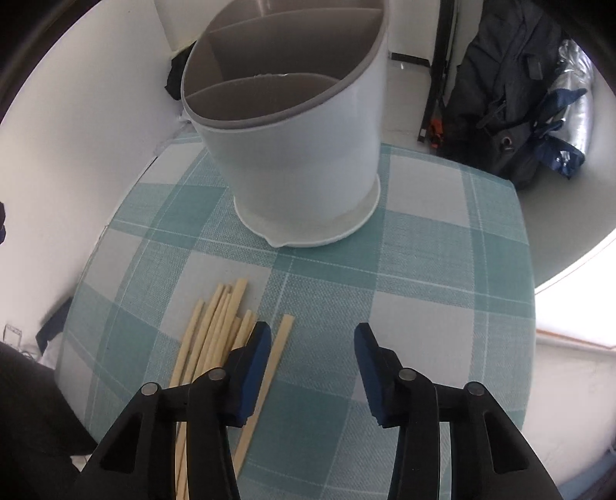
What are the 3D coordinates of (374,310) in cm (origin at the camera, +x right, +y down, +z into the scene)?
(3.8, 2.7, 14.5)

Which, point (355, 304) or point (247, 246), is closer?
point (355, 304)

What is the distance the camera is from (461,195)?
180 millimetres

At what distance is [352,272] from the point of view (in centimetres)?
15.8

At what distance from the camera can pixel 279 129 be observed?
7.9 centimetres

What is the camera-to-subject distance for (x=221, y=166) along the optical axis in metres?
0.111

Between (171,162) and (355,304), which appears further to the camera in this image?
(171,162)

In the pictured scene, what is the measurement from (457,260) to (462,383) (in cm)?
8.8

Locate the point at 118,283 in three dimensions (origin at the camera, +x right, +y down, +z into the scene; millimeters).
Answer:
(-186, 16, 167)

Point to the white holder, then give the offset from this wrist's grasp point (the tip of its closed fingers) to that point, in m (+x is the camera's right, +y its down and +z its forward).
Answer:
(300, 154), offset (-0.007, -0.084, -0.036)

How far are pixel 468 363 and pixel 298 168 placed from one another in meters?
0.153

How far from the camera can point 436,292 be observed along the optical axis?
0.145 metres

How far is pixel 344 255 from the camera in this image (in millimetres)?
164

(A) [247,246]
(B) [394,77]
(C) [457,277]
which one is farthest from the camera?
(B) [394,77]

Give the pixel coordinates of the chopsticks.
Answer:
(215,331)

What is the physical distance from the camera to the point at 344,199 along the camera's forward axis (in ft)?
0.440

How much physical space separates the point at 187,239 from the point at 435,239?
7.94 inches

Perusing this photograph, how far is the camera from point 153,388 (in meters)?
0.063

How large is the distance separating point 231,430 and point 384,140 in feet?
3.288
